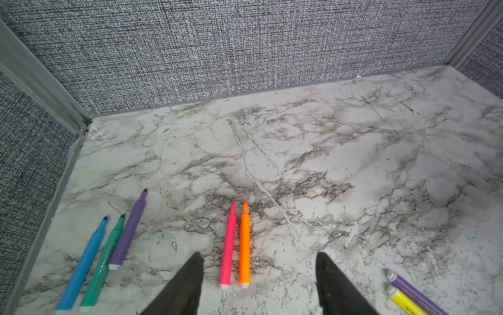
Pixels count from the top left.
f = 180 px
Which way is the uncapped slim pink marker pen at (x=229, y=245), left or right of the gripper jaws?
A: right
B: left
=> B
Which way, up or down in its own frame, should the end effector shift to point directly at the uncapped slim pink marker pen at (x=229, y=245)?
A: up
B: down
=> B
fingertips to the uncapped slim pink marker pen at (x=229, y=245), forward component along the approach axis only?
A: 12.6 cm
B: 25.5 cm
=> A
